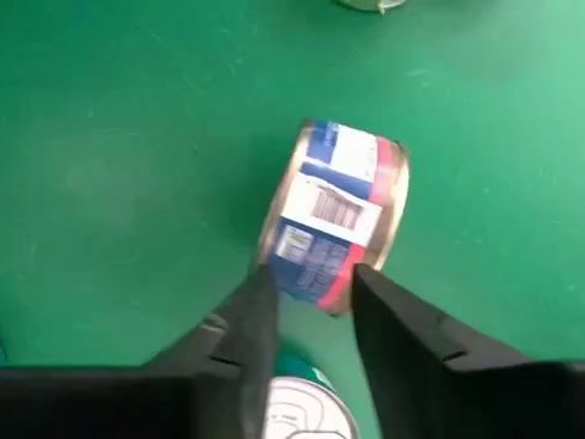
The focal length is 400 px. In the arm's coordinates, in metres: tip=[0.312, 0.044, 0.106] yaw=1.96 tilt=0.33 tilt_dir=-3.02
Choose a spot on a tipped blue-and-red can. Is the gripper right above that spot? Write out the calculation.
Tipped blue-and-red can: at (334, 214)
Where the gripper would land: (316, 276)
Offset right in the image ≈ 0.005 m
Offset up in the image ≈ 0.018 m
Image right, in the arm's axes = (cos(yaw), sin(yaw)) = (cos(1.96), sin(1.96)) = (-0.379, 0.925)
Image up, in the arm's axes = (-sin(yaw), cos(yaw)) = (-0.925, -0.379)
Move = offset right × image right + offset up × image up = 0.005 × (-0.379, 0.925) + 0.018 × (-0.925, -0.379) = (-0.019, -0.002) m
New position = tip + move = (0.312, 0.044) + (-0.019, -0.002) = (0.293, 0.042) m
Length of the move = √((-0.019)² + (-0.002)²) = 0.019 m
Lined up (within 0.02 m)? 0.019 < 0.02, so yes
